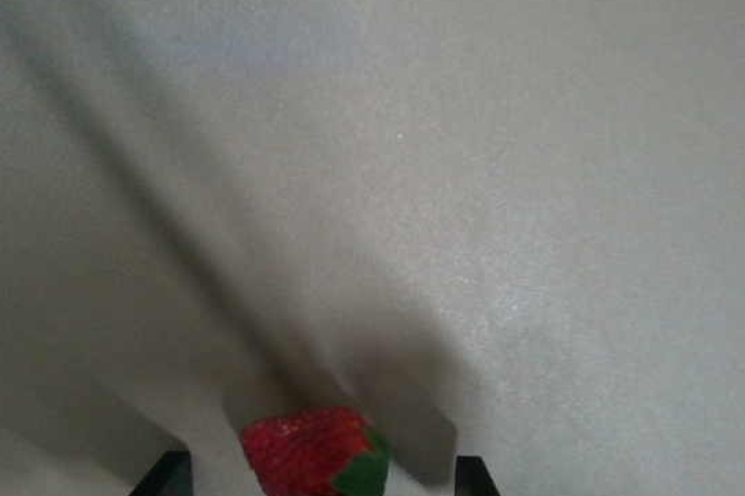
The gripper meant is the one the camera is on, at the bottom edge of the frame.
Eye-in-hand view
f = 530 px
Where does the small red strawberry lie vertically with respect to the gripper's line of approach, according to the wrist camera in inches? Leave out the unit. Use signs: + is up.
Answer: 0.9
